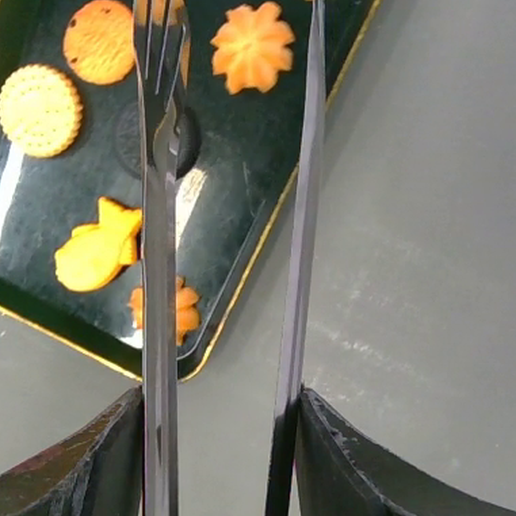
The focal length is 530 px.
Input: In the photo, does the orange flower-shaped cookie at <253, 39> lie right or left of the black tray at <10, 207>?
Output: Right.
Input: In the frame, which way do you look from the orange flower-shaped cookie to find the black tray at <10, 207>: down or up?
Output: Down.
